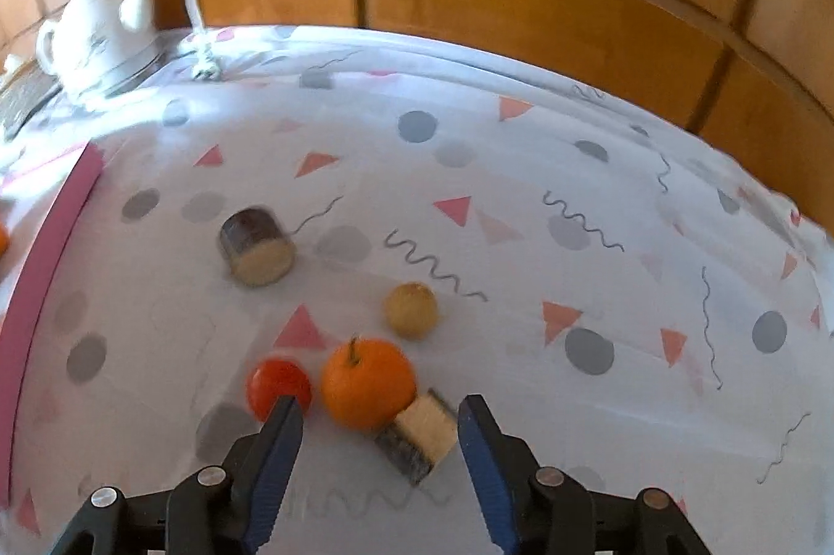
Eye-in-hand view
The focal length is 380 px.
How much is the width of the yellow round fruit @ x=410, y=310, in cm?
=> 2.6 centimetres
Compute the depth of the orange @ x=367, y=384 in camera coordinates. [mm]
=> 140 millimetres
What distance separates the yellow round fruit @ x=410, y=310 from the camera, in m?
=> 0.175 metres
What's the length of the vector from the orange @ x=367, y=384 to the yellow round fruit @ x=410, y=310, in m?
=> 0.048 metres
